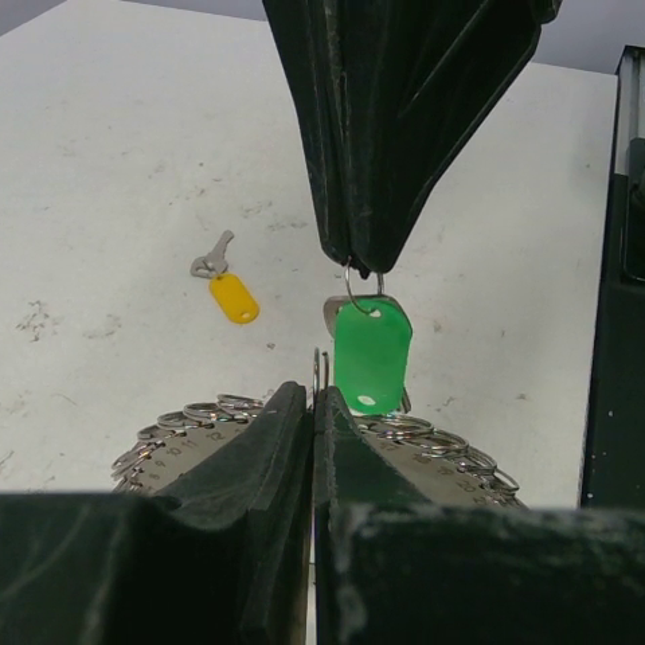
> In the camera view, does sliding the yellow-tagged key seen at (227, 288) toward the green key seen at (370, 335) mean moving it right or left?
right
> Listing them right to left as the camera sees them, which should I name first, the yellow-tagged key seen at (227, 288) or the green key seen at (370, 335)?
the green key
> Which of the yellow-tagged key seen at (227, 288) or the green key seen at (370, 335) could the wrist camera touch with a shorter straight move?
the green key
